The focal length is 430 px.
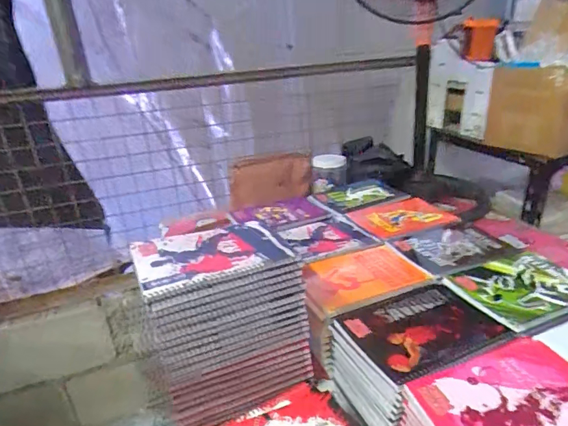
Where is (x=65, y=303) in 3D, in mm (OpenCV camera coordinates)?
(-634, 264, 1279)

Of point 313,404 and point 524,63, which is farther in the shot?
point 524,63

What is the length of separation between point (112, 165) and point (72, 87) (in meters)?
0.22

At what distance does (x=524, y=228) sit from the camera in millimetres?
1046

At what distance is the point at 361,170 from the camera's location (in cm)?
140.2

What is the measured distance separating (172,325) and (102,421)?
111.4cm

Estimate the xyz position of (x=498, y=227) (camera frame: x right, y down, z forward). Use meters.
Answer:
(0.537, 0.037, 1.065)

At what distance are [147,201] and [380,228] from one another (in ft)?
2.35

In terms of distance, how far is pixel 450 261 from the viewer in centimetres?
75.5

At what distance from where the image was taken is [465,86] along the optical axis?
4.188 ft

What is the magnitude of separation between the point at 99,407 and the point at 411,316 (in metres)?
1.19

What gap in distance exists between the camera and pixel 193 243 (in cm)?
62.0

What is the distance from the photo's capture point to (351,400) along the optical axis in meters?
0.60

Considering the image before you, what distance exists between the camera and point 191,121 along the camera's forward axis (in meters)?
1.39

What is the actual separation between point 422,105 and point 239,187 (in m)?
0.67

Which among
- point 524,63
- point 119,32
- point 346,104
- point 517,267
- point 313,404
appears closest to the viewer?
point 313,404

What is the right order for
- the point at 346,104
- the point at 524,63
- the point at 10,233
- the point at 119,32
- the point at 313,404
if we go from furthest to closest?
the point at 119,32
the point at 346,104
the point at 10,233
the point at 524,63
the point at 313,404

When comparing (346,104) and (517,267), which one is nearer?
(517,267)

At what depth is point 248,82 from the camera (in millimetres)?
1239

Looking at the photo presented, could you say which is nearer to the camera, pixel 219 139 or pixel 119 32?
pixel 219 139

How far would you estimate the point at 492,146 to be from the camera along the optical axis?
123.7 centimetres

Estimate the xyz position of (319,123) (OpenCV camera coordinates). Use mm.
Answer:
(119, -292, 1453)

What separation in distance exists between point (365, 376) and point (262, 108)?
0.94 metres
